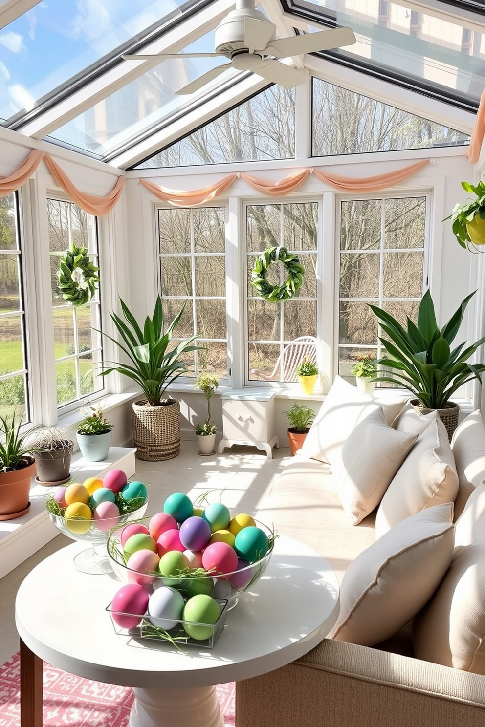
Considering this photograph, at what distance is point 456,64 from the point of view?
3.68 m

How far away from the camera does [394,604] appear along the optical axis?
147 centimetres

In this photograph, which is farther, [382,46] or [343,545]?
[382,46]

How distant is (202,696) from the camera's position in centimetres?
153

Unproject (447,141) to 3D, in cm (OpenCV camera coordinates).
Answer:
(162, -176, 466)

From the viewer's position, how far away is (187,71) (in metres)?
4.30

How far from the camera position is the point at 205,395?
532 cm

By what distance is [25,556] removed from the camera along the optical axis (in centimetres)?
327

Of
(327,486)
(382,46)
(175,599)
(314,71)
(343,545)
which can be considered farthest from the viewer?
(314,71)

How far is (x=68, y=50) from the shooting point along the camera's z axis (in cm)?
355

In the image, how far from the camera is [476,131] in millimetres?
3721

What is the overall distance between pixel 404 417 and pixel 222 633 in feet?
5.88

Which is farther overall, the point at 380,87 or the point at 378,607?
the point at 380,87

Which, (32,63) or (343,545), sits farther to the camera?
(32,63)

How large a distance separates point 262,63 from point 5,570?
279cm

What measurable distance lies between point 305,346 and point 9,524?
3.04 metres

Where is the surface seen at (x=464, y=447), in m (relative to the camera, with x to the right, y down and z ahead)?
(0.91, 0.34, 2.41)

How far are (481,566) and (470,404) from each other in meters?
3.62

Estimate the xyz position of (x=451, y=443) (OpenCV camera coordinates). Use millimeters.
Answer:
(1088, 416, 3059)

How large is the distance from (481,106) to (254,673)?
3.30 meters

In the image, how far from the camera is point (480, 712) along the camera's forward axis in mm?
1223

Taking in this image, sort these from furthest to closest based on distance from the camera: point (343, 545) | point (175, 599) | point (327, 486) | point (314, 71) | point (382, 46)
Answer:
point (314, 71) > point (382, 46) > point (327, 486) > point (343, 545) > point (175, 599)

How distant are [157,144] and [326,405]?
10.1ft
